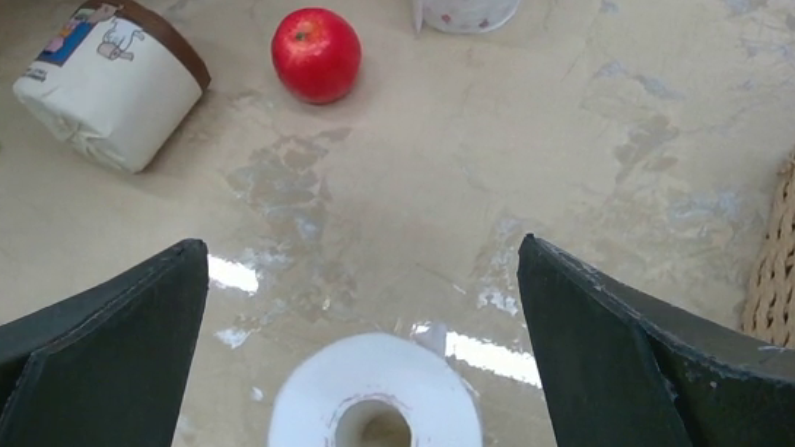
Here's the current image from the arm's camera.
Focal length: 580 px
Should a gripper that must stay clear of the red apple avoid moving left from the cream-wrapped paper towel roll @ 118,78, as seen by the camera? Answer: No
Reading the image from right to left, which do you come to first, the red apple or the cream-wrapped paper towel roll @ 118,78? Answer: The red apple
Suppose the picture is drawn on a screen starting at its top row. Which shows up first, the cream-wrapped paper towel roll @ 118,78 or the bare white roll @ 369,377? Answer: The cream-wrapped paper towel roll
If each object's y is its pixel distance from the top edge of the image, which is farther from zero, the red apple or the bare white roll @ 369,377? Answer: The bare white roll
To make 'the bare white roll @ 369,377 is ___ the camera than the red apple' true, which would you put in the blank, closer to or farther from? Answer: Closer to
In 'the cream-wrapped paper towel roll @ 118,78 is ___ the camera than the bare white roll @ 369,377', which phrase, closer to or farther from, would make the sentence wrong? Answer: Closer to
